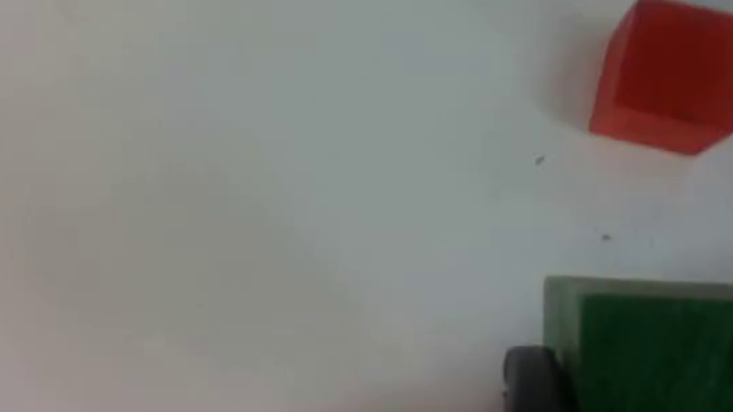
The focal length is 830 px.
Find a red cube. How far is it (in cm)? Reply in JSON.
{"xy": [674, 77], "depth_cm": 32.6}
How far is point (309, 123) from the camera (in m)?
0.38
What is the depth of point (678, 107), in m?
0.32
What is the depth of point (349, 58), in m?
0.38
